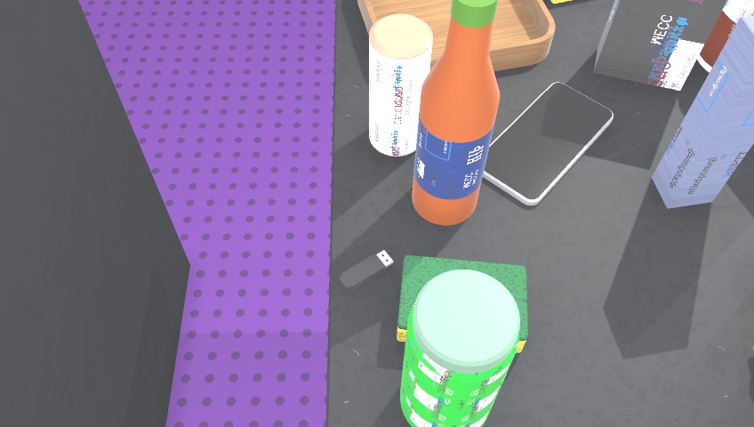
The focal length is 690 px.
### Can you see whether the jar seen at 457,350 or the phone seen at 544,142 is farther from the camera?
phone

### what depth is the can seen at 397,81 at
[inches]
22.9

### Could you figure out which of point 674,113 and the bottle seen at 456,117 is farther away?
point 674,113

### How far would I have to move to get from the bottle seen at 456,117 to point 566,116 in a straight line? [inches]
8.8

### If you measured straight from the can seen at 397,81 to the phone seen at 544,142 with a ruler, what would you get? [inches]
6.9

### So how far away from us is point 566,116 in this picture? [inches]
27.2

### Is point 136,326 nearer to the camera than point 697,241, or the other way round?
point 697,241

